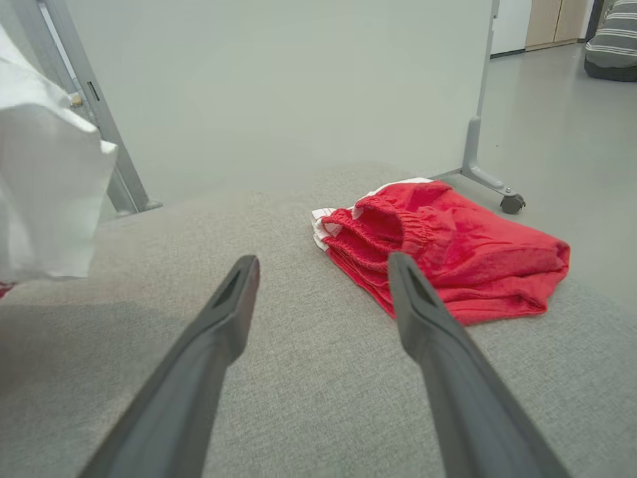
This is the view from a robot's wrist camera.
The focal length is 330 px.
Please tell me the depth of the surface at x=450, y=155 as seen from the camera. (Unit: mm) 1020mm
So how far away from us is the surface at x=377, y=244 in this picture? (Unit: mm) 263mm
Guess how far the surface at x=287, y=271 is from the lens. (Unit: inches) 11in
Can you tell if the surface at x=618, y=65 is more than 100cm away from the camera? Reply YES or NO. YES
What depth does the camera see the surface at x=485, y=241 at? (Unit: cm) 25cm
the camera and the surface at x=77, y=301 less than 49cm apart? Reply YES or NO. YES
